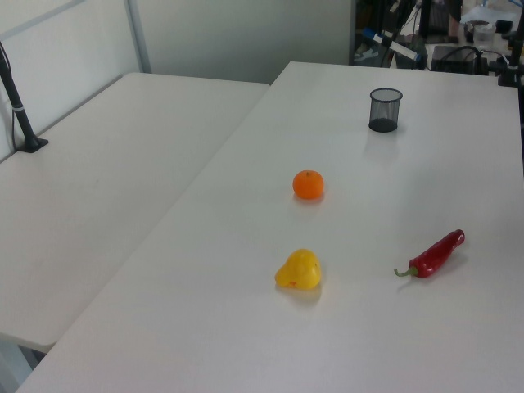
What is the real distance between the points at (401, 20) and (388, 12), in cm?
5.2
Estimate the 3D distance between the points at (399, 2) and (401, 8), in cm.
1.3
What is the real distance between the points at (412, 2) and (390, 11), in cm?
7.4
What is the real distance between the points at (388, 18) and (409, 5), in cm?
5.2
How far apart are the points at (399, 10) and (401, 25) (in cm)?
6.1
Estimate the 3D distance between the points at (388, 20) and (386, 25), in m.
0.018
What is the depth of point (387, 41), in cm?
110.6
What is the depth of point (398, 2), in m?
1.032
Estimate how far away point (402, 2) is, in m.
1.026
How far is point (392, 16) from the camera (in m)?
1.033
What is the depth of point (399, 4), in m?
1.030
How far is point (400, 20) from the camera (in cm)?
106.6
